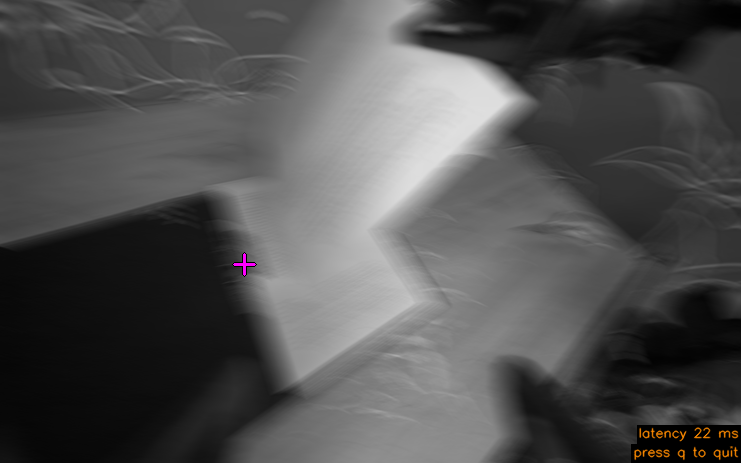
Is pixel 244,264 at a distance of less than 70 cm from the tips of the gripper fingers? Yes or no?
Yes
